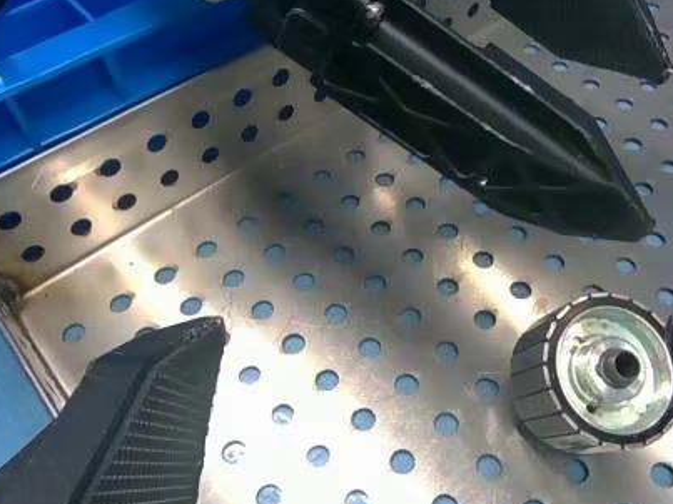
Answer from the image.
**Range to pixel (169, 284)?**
about 20.6 cm

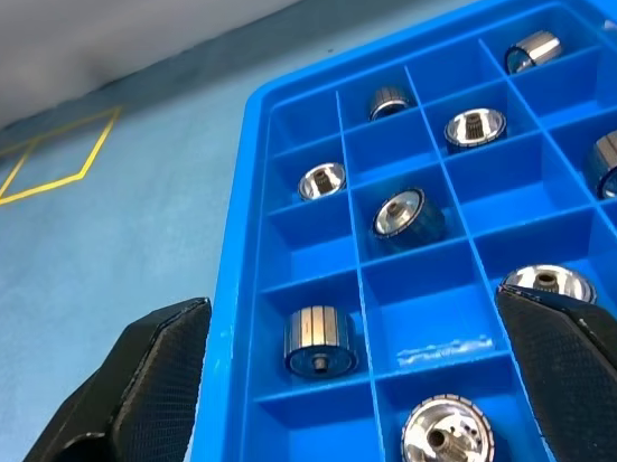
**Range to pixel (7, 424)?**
about 28.8 cm

